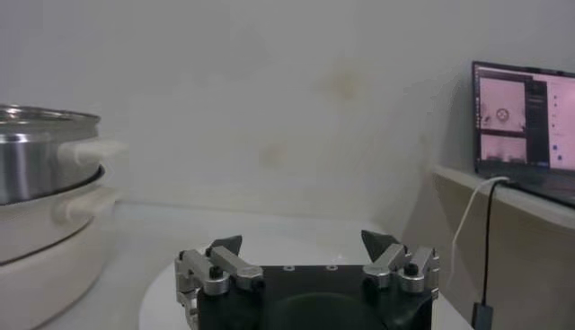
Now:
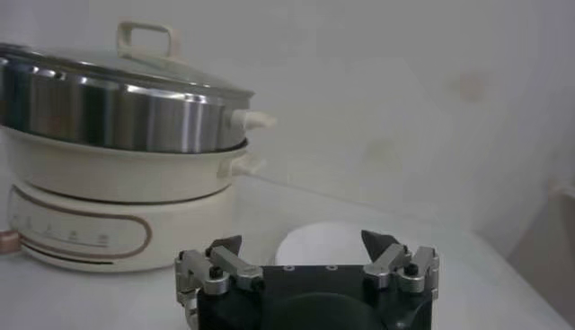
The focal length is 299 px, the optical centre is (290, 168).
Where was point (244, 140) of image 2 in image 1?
[98, 170]
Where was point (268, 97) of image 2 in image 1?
[149, 116]
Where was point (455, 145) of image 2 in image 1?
[341, 143]
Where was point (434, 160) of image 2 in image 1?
[325, 160]
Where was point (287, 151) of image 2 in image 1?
[180, 171]
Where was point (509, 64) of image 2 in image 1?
[374, 64]
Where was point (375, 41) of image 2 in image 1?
[252, 51]
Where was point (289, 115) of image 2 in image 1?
[176, 132]
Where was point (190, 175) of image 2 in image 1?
[14, 228]
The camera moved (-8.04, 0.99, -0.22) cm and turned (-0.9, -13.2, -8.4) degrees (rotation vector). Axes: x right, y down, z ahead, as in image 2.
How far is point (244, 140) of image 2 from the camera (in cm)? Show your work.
Match in image 1: (98, 170)
Lens distortion: small
Corrected for the turn = (98, 170) rotated by (0.9, 13.2, 8.4) degrees = (186, 145)
Parallax in x = 186 - 244 = -58 px
Pixels from centre = 186 - 290 = -104 px
Depth = (focal length * move right - pixels from centre * move ahead) / parallax = (299 * (-8.04) - (-104) * (-0.22)) / (-58) = (-2403.96 - 22.88) / (-58) = -2426.84 / (-58) = 41.8 cm
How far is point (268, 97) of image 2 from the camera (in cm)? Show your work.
Match in image 1: (149, 116)
Lens distortion: small
Corrected for the turn = (149, 116) rotated by (0.9, 13.2, 8.4) degrees = (234, 101)
Parallax in x = 234 - 268 = -34 px
Pixels from centre = 234 - 290 = -56 px
Depth = (focal length * move right - pixels from centre * move ahead) / parallax = (299 * (-8.04) - (-56) * (-0.22)) / (-34) = (-2403.96 - 12.32) / (-34) = -2416.28 / (-34) = 71.1 cm
